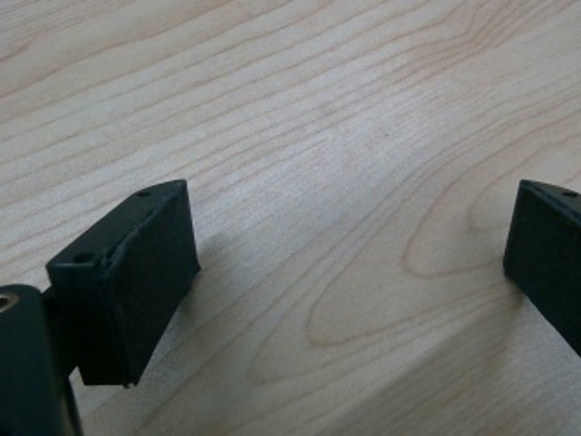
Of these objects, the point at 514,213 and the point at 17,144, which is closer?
the point at 514,213

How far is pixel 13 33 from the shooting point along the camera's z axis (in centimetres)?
14.3

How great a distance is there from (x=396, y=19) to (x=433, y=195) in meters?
0.069

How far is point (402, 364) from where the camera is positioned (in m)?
0.092

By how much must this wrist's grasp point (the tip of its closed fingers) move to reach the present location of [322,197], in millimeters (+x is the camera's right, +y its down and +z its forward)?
(-6, -1, 4)

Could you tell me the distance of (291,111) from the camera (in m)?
0.122

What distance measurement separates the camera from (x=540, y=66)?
12.4 centimetres

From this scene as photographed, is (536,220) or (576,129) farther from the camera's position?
(576,129)

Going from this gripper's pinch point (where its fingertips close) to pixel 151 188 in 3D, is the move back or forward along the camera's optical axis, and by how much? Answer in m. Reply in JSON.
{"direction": "back", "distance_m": 0.018}

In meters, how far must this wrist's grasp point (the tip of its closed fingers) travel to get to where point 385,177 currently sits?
0.015

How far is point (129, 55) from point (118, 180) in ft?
0.156

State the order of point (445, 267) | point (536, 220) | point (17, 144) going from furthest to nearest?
point (17, 144) → point (445, 267) → point (536, 220)

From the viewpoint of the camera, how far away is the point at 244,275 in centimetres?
10.3

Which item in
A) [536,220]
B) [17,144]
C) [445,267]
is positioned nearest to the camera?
[536,220]

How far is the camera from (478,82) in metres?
0.123

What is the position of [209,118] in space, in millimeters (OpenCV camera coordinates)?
(-24, -30, 123)

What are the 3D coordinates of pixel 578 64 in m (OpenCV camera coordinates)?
(0.097, -0.052, 0.123)

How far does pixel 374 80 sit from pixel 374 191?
4.0cm

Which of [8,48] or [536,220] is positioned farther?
[8,48]

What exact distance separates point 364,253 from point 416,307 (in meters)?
0.019

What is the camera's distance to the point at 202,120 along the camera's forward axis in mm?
123

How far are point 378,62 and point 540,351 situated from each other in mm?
97

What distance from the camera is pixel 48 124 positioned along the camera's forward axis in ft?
0.416

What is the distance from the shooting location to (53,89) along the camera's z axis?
0.132 metres

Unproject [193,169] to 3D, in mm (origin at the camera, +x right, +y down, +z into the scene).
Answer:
(-28, -14, 116)

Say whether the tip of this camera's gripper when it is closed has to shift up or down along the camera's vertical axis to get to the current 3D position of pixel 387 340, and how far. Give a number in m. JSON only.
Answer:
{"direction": "down", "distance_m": 0.034}

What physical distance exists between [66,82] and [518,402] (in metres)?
0.158
